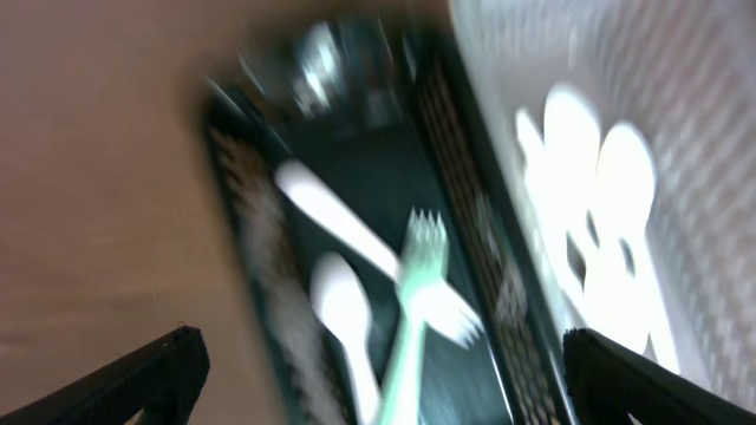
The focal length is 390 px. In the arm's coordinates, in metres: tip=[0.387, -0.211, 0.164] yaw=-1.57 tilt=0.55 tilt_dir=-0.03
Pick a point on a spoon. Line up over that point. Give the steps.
Spoon: pixel (344, 309)
Spot straight below the gripper: (374, 287)
Gap right in the picture ≈ -0.019 m
Gap up in the picture ≈ -0.013 m
Picture right, in the arm's axes = (cos(yaw), sin(yaw)) = (cos(-1.57), sin(-1.57)) = (0.001, -1.000)
Picture up, in the arm's axes = (-sin(yaw), cos(yaw)) = (1.000, 0.001)
Move = gap right × picture right + gap up × picture up = -0.019 × (0.001, -1.000) + (-0.013) × (1.000, 0.001) = (-0.013, 0.019) m
Goal = tip + move = (0.387, -0.211) + (-0.013, 0.019) = (0.374, -0.192) m
Distance to move = √((-0.013)² + 0.019²) = 0.023 m
Lined up before moving (within 0.02 m)? 0.023 ≥ 0.02, so no
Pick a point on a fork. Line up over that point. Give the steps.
Fork: pixel (416, 300)
Spot straight below the gripper: (374, 287)
Gap right in the picture ≈ 0.028 m
Gap up in the picture ≈ -0.008 m
Picture right, in the arm's axes = (cos(yaw), sin(yaw)) = (cos(-1.57), sin(-1.57)) = (0.001, -1.000)
Picture up, in the arm's axes = (-sin(yaw), cos(yaw)) = (1.000, 0.001)
Move = gap right × picture right + gap up × picture up = 0.028 × (0.001, -1.000) + (-0.008) × (1.000, 0.001) = (-0.008, -0.028) m
Goal = tip + move = (0.387, -0.211) + (-0.008, -0.028) = (0.379, -0.239) m
Distance to move = √((-0.008)² + (-0.028)²) = 0.029 m
Lined up before moving (within 0.02 m)? 0.029 ≥ 0.02, so no
